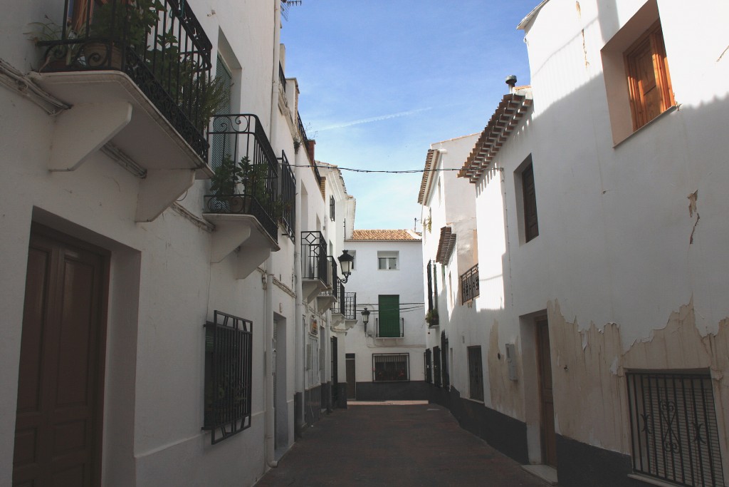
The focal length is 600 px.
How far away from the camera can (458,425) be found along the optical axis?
16.1m

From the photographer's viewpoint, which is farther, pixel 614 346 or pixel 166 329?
pixel 614 346

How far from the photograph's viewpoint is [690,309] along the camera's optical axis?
5.04 m

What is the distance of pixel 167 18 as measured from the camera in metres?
5.50

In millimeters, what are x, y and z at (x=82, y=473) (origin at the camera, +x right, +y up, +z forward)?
(-1975, -1613, 4234)

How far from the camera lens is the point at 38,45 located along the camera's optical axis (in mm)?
3422

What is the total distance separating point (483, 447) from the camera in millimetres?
11695

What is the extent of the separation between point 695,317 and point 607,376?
1.80 m

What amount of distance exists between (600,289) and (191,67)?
15.8 feet

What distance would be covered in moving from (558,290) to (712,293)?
10.5ft

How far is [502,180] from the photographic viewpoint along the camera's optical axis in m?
10.5

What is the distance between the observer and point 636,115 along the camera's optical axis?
6.32 m

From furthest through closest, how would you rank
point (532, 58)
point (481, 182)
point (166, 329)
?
point (481, 182) → point (532, 58) → point (166, 329)

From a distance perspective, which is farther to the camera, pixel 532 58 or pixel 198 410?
pixel 532 58

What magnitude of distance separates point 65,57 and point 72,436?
2473mm

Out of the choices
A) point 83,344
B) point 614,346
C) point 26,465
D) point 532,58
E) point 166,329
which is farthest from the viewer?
point 532,58

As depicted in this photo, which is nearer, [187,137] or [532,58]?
[187,137]

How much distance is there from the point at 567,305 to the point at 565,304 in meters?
0.07

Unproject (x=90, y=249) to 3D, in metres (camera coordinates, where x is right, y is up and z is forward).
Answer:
(-2.00, -0.04, 4.41)

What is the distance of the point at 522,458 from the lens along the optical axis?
952 cm

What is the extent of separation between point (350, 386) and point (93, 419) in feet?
90.0

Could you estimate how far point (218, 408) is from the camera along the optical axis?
6.40m

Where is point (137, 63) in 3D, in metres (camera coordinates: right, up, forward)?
(-1.38, 1.10, 3.68)
